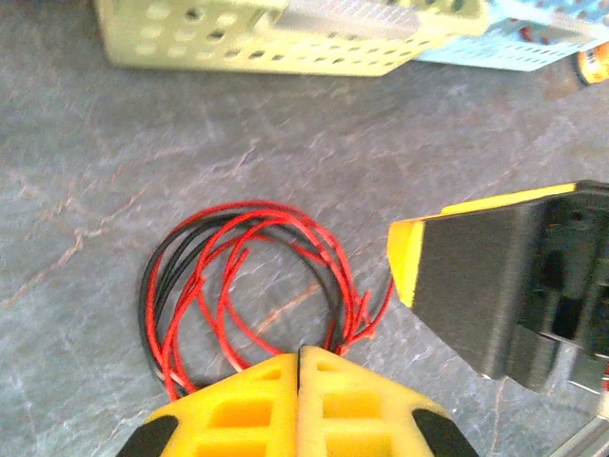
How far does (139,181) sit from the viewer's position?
19.1 cm

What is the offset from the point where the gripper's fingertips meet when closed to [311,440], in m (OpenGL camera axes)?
(0.001, 0.003, 0.038)

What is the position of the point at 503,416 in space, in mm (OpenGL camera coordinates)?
(168, -154, -305)

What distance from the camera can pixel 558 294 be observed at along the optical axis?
4.31 inches

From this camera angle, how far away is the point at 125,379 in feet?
0.580

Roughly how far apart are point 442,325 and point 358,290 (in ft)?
0.393

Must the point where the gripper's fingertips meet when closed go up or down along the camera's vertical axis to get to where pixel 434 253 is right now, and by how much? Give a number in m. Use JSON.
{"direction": "up", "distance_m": 0.026}

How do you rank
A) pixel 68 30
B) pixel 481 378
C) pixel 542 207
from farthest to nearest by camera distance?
pixel 481 378, pixel 68 30, pixel 542 207

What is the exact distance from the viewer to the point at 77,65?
0.183 meters

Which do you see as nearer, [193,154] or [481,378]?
[193,154]

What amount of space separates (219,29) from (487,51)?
9.48 inches

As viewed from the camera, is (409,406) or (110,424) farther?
(110,424)

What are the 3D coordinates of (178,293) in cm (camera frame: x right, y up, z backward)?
(-6.3, -3.3, -19.4)

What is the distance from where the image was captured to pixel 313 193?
0.242 m

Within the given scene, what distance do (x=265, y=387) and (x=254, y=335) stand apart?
0.452ft

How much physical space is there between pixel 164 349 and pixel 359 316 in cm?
12.0

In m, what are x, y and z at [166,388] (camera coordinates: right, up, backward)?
(-0.063, -0.076, -0.177)

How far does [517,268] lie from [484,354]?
0.102 feet

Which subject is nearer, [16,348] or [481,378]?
[16,348]

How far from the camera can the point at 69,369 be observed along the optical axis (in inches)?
6.56

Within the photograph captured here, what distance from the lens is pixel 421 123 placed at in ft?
0.988

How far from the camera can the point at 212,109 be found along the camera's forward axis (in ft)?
0.706

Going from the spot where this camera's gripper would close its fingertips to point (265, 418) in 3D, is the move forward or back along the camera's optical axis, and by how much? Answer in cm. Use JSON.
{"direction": "back", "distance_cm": 2.3}

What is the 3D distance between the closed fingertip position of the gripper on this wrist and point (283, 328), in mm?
129

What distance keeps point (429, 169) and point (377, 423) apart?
10.56 inches

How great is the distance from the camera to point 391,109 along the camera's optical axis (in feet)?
0.940

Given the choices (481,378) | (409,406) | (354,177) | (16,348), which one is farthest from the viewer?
(481,378)
